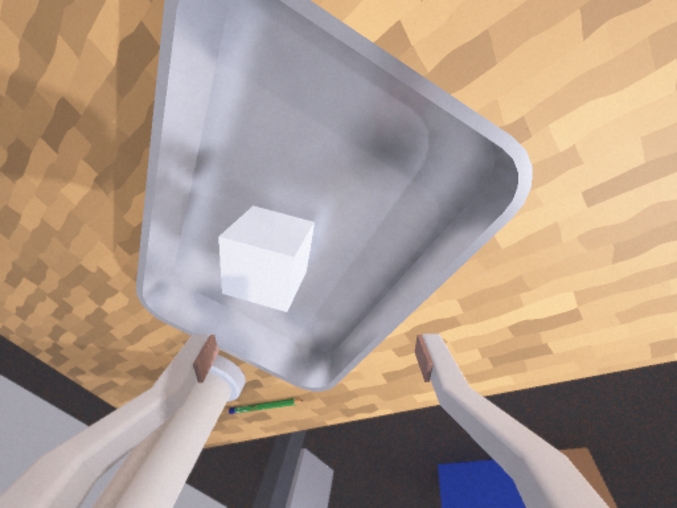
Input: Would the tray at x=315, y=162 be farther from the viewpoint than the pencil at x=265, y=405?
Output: no
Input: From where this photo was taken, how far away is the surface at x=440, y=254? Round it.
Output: 21 cm
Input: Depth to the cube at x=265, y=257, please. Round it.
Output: 20 cm
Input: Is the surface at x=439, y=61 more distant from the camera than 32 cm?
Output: no
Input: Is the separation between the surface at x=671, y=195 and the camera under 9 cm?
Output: no
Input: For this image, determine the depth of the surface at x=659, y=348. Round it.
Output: 25 cm
